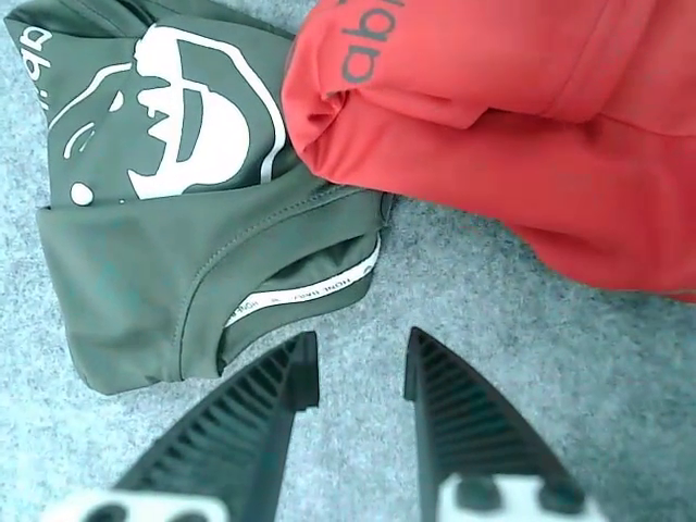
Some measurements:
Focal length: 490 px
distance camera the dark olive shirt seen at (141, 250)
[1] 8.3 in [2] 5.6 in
1

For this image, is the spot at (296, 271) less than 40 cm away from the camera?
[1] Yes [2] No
1

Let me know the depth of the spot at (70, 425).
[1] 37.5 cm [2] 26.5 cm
2

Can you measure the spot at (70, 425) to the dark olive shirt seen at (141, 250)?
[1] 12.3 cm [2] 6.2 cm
1

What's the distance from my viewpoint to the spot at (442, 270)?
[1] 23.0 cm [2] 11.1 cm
1

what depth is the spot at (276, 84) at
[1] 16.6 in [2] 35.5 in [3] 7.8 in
3

